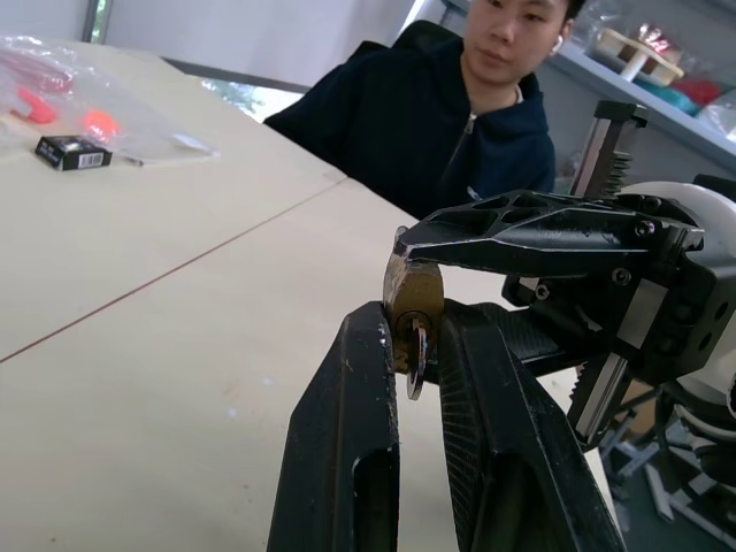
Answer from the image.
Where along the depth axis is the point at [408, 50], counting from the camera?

Its depth is about 83.4 cm.

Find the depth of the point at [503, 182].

It's roughly 83.2 cm from the lens.

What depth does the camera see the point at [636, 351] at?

About 12.1 cm from the camera.

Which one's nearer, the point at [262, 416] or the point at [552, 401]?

The point at [552, 401] is closer.

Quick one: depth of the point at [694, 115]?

That's 123.7 cm.

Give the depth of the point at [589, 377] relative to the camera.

About 13.5 cm.

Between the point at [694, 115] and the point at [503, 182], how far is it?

~81.8 cm

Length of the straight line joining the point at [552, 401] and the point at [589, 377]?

7.8 cm

